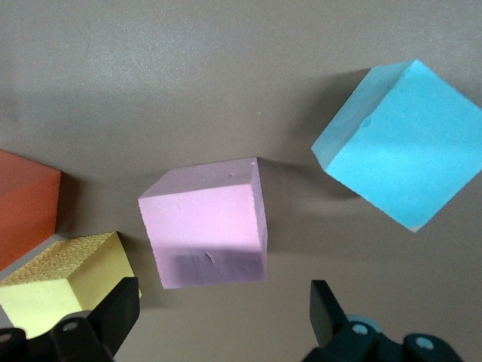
Turn this photo 90° to the right: does the small matte pink foam cube at (203, 211) end up below or above the orange block at (28, 184)?
a. below
b. above
Answer:
a. below
Does moving the small matte pink foam cube at (203, 211) rightward, as the camera sees it, eat into the gap between it and the light blue cube at (402, 143)?
a. no
b. yes
Answer:
b. yes
Sideways bump of the orange block at (28, 184) with the gripper: leading edge is right or left, camera view?
a. left
b. right
Answer:
a. left
If the light blue cube at (402, 143) slid sideways at a constant speed, which way, right or left, would get it out of the photo later?
a. right
b. left
Answer:
b. left
